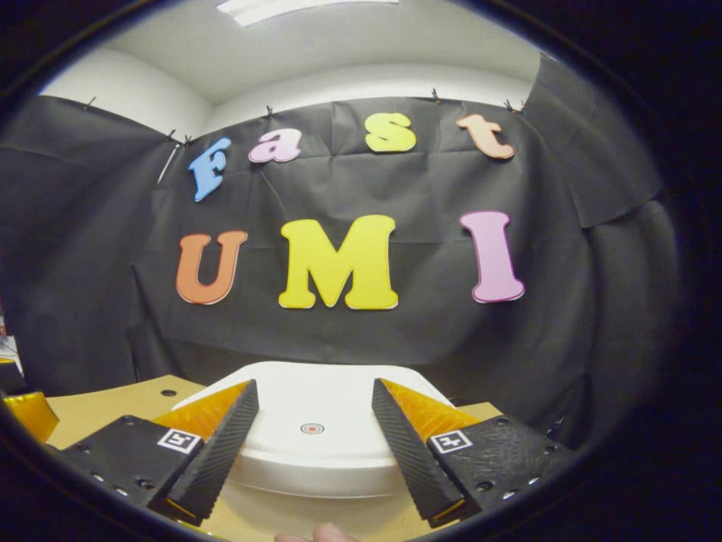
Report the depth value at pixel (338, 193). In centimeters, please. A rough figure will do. 75 centimeters
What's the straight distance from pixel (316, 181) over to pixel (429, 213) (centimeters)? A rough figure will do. 40 centimeters
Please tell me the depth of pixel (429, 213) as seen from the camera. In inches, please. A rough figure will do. 28 inches
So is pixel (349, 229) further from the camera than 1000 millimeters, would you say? No
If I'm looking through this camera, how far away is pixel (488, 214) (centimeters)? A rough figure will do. 65 centimeters
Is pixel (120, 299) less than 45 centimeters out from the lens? No
